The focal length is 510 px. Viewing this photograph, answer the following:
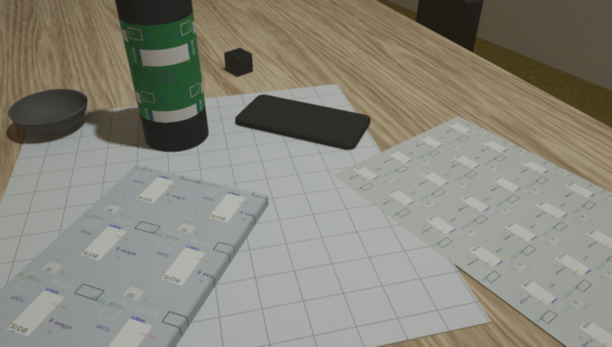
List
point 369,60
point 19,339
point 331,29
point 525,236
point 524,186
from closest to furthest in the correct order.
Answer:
point 19,339 → point 525,236 → point 524,186 → point 369,60 → point 331,29

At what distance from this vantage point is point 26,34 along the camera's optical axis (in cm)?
89.0

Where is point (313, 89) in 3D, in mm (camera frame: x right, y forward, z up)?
(11, 720, 119)

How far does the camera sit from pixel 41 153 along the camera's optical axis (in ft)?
1.931

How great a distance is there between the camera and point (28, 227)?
0.487 metres

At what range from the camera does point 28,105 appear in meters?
0.641

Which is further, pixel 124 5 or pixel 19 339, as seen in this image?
pixel 124 5

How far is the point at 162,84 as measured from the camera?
540mm

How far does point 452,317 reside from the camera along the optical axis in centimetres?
40.3

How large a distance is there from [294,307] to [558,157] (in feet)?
1.213

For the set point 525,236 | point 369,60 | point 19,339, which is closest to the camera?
point 19,339

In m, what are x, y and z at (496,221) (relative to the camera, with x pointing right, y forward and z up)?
(0.184, 0.494, -0.047)

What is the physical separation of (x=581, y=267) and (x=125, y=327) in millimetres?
382

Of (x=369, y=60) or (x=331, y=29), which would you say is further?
(x=331, y=29)

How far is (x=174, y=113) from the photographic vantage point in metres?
0.562

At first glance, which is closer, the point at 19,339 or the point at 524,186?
the point at 19,339

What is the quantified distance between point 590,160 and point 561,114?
0.348ft

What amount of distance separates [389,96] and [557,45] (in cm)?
228.7

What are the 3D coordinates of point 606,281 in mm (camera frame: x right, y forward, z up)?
(255, 433, -92)

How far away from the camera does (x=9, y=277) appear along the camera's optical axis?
1.430ft

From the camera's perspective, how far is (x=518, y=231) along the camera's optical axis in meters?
0.483

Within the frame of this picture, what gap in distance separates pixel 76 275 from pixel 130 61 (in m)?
0.234

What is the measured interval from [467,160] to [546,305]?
206 millimetres
